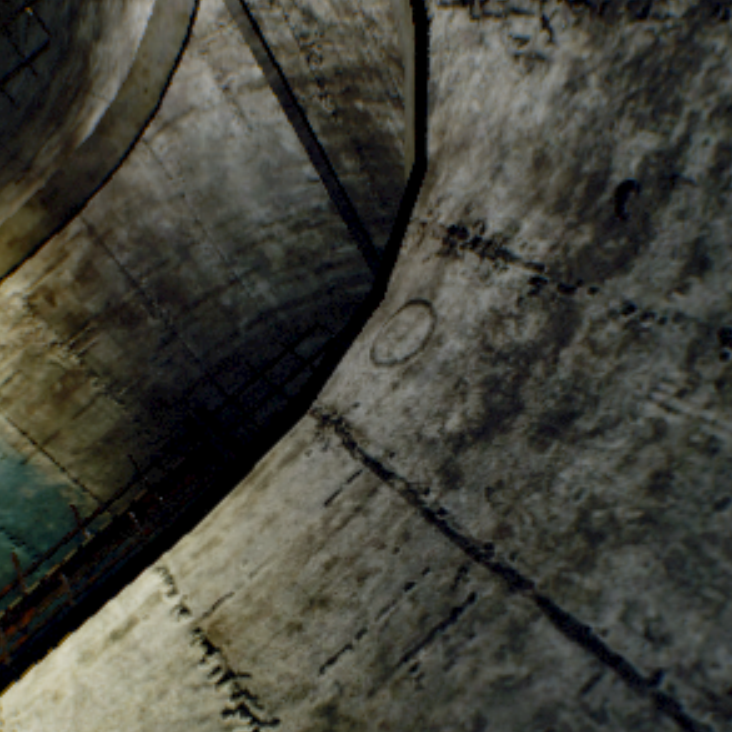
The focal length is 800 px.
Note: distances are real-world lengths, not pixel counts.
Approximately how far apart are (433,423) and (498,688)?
0.38 meters

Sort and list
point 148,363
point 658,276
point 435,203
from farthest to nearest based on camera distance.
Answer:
point 148,363 > point 435,203 > point 658,276

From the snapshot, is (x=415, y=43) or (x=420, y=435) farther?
(x=415, y=43)

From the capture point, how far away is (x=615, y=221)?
1.04m

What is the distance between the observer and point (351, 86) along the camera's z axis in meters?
2.38

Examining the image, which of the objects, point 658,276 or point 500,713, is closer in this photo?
point 500,713

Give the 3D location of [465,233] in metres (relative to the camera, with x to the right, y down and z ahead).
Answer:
(0.14, -0.18, 1.22)

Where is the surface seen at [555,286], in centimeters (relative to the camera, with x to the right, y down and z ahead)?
(24, -9, 106)

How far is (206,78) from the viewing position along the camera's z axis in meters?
2.56

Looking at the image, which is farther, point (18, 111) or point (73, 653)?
point (18, 111)

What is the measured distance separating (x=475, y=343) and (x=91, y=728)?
0.73 meters

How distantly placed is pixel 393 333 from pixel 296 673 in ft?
1.74

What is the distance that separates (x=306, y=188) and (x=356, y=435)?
177 cm

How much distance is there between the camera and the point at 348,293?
3.07 m

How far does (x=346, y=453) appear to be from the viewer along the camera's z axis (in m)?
1.14

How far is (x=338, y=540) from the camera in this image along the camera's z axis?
103 cm

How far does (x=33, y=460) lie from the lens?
9.61 feet

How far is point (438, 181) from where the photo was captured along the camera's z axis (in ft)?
4.35

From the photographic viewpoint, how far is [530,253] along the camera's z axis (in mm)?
1115

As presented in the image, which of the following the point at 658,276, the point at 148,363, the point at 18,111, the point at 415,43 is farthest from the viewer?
the point at 18,111

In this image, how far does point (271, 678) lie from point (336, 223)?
6.88 ft

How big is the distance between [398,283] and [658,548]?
0.63 metres

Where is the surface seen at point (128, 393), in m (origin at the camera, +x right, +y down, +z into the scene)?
(-0.92, 0.12, 3.04)
